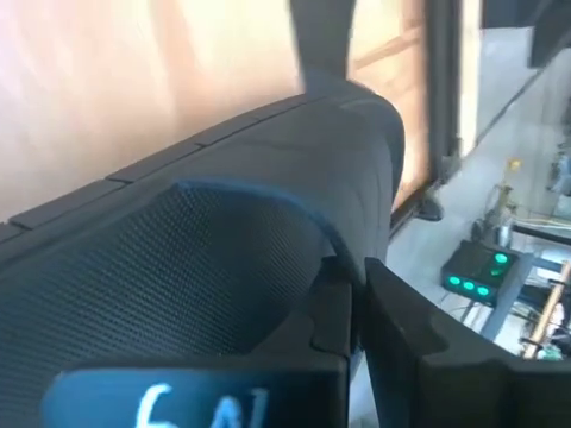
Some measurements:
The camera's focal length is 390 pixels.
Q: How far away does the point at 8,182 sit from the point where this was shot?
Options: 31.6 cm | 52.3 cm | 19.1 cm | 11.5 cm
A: 11.5 cm
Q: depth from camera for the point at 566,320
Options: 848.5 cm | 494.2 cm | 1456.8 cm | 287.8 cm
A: 287.8 cm
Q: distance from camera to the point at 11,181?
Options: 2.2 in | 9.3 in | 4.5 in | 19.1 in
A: 4.5 in
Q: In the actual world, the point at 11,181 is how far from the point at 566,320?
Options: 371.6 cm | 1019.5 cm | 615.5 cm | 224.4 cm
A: 371.6 cm
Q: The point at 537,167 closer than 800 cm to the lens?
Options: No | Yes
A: Yes
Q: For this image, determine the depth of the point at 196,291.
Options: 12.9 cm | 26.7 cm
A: 12.9 cm
